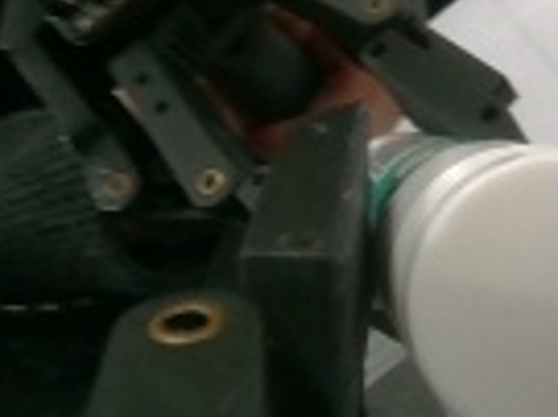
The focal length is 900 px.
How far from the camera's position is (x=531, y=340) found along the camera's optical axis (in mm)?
80

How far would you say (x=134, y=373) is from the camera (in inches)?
2.69

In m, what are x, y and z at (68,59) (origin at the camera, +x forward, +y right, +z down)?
(0.199, -0.044, -0.032)

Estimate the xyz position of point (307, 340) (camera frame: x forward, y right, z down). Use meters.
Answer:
(0.076, 0.003, 0.011)

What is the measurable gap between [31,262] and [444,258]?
276mm

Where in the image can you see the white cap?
(539, 295)

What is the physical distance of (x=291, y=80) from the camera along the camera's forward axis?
0.228m

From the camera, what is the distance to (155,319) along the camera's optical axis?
74 mm

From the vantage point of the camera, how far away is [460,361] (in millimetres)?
80

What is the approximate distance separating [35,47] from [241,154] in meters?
0.057

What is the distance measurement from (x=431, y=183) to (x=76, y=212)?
0.811 feet

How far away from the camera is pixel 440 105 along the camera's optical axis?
0.522ft

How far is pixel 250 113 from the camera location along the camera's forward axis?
0.228 metres

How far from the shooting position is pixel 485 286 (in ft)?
0.261
